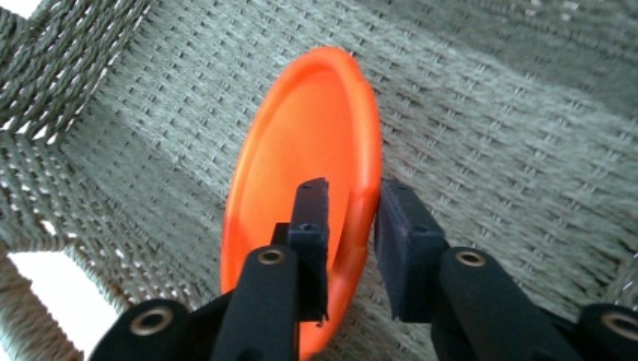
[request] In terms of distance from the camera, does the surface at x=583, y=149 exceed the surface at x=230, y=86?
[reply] no
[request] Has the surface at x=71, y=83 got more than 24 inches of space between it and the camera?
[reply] no
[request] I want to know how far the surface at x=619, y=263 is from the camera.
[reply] approximately 6.2 inches
